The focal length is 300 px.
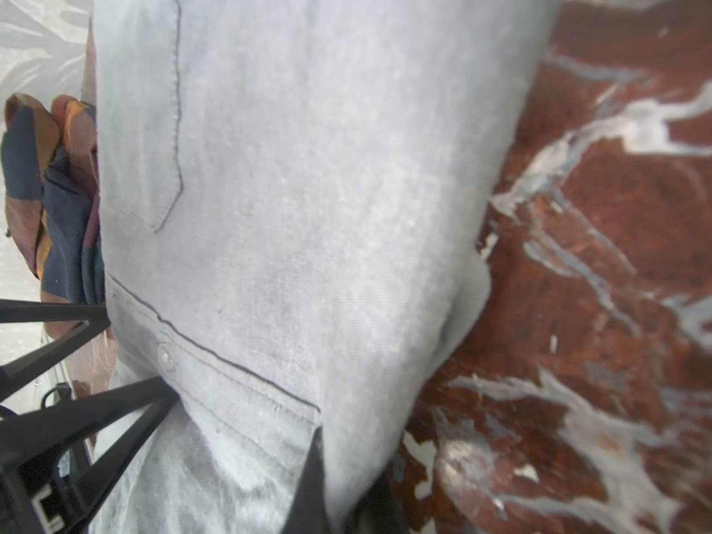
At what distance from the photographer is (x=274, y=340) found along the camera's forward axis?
0.101m

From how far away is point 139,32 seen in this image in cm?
12.6

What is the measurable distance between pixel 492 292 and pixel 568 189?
0.093 feet

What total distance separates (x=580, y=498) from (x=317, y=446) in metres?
0.062

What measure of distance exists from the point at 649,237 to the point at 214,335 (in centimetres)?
13.4

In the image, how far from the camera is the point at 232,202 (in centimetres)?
10.3

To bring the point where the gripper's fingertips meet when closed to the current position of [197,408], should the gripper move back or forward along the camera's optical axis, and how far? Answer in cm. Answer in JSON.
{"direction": "forward", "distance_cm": 4.4}

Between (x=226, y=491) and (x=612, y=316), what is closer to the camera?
(x=612, y=316)

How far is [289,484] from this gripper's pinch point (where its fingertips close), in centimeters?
3.3

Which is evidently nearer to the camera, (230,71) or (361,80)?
(361,80)

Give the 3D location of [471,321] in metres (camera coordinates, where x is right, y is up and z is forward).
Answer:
(0.031, -0.014, 0.083)

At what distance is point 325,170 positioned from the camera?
78 millimetres

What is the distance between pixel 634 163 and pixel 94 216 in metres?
0.360

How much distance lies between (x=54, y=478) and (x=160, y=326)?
0.064 metres

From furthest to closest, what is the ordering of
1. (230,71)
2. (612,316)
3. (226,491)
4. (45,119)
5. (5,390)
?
1. (45,119)
2. (5,390)
3. (226,491)
4. (230,71)
5. (612,316)

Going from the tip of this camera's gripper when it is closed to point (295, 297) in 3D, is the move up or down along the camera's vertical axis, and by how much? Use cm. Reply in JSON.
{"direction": "up", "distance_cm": 4.2}

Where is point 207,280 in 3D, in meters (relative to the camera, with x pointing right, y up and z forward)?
(-0.060, -0.005, 0.118)

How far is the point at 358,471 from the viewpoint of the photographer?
73 millimetres

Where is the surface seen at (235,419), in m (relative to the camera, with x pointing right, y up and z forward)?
(-0.050, -0.059, 0.121)

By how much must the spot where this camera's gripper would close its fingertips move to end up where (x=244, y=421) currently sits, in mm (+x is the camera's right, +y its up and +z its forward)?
(-38, -6, 23)

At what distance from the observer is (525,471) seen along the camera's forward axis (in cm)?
7.6

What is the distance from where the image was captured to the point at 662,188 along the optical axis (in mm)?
65

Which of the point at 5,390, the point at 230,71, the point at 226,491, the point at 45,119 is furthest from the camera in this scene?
the point at 45,119

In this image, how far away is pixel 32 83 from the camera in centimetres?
42.1

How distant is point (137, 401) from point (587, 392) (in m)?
0.174

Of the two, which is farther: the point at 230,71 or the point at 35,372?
the point at 35,372

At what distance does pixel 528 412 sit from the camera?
0.249ft
